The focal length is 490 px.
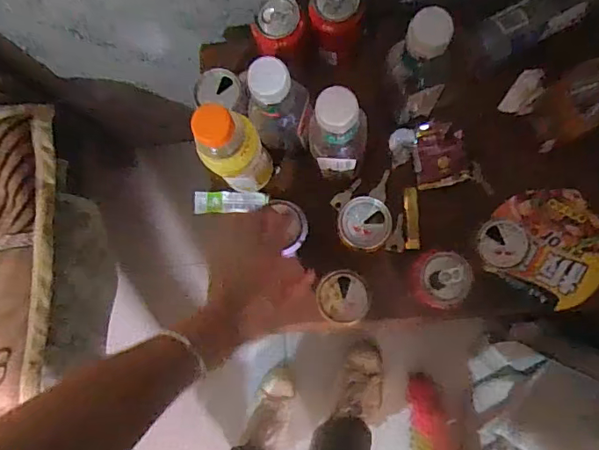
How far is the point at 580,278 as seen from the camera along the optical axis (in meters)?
0.61

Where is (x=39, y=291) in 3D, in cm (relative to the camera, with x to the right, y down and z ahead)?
(-38.2, 9.7, 71.8)

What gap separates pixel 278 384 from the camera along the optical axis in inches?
43.53

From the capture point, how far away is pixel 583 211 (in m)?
0.62

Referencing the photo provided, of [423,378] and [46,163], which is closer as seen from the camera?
[46,163]

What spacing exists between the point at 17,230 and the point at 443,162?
24.04 inches

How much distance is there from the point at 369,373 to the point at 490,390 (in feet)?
0.85

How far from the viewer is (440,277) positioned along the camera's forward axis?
0.52m

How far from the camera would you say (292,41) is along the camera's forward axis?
58.9 centimetres

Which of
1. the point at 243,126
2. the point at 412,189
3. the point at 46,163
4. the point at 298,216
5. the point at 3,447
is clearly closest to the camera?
the point at 3,447

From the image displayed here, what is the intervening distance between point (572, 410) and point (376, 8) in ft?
2.10

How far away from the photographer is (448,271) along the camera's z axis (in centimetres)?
52.0

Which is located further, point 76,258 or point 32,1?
point 76,258

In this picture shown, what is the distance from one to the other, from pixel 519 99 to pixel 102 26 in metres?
0.59

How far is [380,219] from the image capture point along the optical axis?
1.848 feet

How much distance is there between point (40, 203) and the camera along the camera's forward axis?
72.3cm

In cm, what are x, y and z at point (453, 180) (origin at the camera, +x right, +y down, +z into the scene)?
(19.3, -5.6, 61.5)

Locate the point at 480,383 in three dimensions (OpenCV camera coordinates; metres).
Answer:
(0.397, 0.347, 1.075)

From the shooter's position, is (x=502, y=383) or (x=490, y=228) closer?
(x=490, y=228)

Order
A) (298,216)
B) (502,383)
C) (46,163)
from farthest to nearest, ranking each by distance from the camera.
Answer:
(502,383)
(46,163)
(298,216)

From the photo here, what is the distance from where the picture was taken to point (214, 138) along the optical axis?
19.16 inches

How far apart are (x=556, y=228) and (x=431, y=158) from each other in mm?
180

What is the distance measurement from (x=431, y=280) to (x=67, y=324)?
22.82 inches
